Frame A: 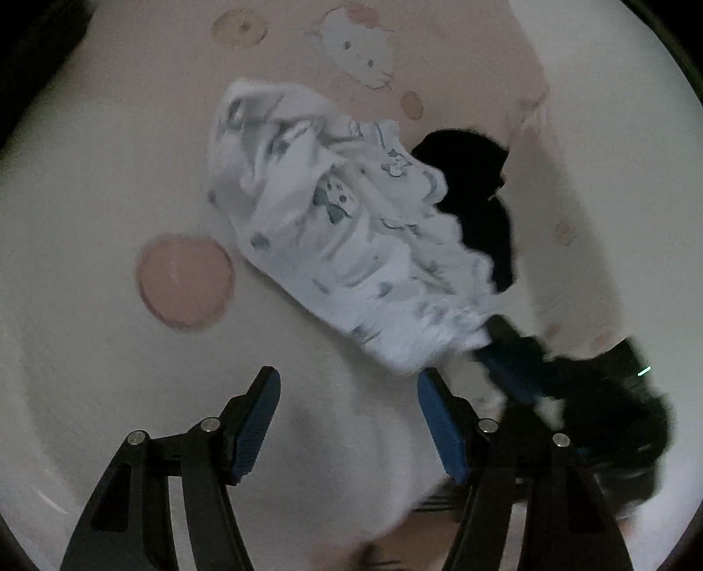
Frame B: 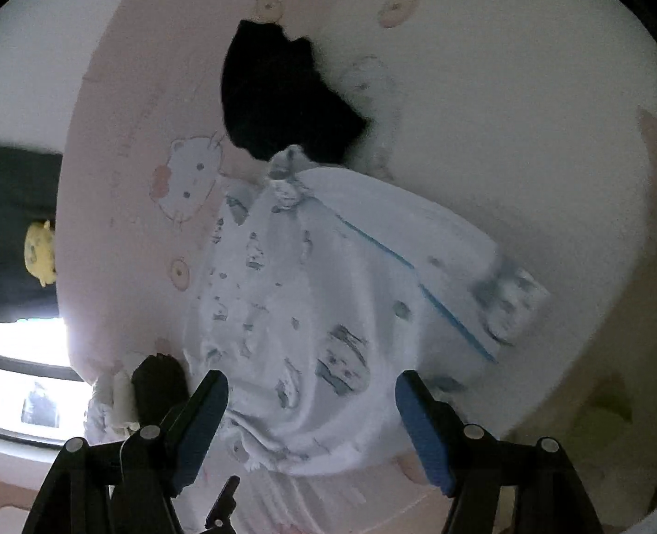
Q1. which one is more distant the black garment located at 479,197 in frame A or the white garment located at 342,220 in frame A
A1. black garment

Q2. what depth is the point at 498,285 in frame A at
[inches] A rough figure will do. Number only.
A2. 12

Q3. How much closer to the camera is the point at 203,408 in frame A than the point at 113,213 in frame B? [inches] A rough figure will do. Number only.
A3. 15

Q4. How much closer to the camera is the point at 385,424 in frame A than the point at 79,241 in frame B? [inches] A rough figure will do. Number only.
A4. 12

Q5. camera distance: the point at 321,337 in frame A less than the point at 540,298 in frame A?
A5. Yes

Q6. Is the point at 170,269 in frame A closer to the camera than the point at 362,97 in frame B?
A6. Yes

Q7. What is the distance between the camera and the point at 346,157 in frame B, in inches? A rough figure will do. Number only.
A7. 10

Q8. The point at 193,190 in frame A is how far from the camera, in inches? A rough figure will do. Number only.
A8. 6

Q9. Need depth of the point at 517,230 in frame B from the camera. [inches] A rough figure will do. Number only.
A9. 5

